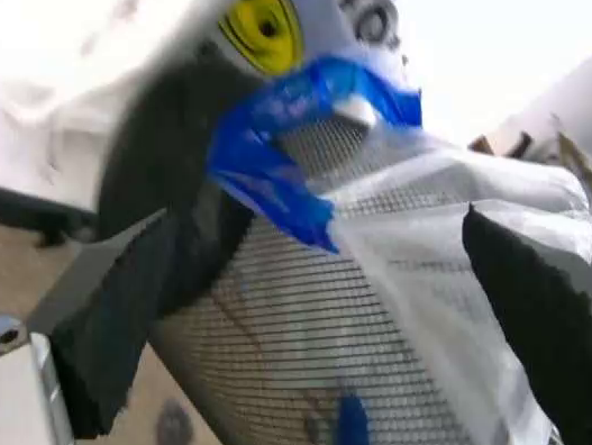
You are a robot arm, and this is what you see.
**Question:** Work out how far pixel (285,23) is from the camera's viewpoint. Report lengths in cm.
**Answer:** Looks like 34.7 centimeters.

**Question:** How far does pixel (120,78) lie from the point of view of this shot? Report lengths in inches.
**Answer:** 12.5 inches or so.

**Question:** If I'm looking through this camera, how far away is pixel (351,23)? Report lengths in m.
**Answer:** About 0.341 meters.

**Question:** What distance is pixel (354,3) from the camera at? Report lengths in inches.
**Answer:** 13.1 inches or so.

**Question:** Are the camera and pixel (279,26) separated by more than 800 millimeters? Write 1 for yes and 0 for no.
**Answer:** 0

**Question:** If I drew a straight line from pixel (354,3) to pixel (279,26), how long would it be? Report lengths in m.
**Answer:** About 0.072 meters, straight-line.

